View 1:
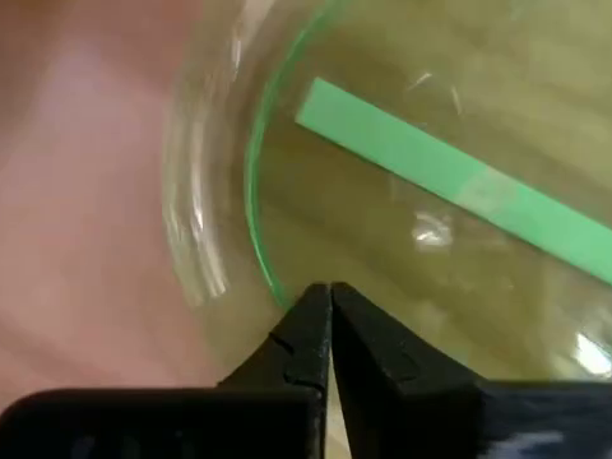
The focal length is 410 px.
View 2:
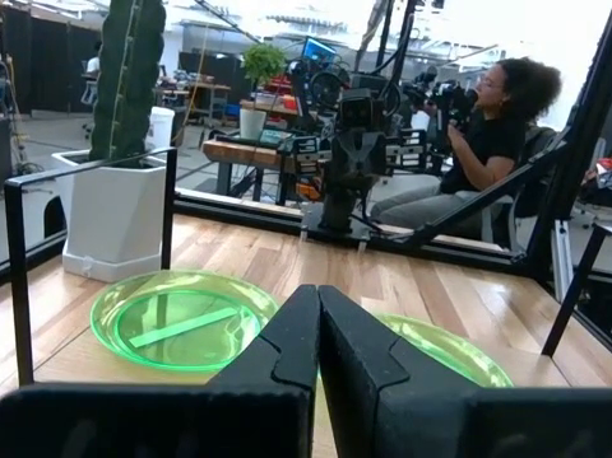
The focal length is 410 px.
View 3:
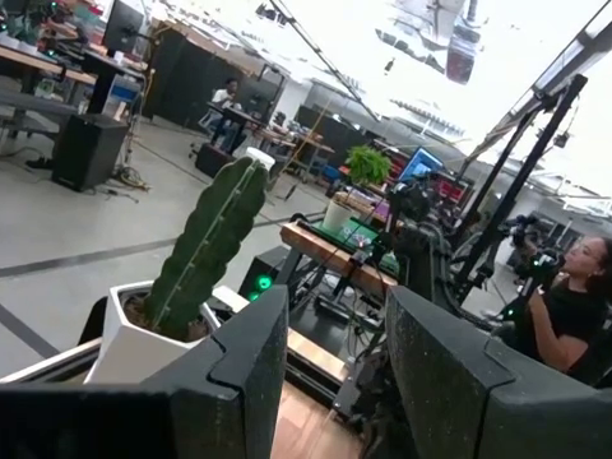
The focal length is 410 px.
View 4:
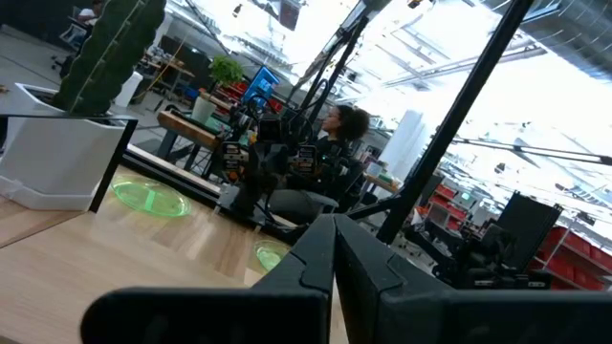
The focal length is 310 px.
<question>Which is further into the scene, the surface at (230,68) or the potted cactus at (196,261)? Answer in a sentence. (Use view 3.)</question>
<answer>The farther one is the surface at (230,68).</answer>
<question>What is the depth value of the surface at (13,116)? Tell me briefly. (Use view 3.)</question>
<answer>Depth: 136.6 inches.</answer>
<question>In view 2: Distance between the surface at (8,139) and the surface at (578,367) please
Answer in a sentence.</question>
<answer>That's roughly 158.8 inches.</answer>
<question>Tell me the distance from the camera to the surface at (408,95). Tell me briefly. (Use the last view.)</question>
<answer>Looks like 192.1 inches.</answer>
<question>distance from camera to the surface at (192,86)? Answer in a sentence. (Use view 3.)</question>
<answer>It's roughly 225.6 inches from the lens.</answer>
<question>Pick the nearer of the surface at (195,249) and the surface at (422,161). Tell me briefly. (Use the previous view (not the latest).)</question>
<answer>Should be the surface at (195,249).</answer>
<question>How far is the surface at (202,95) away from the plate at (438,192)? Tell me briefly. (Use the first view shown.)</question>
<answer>2.6 inches</answer>
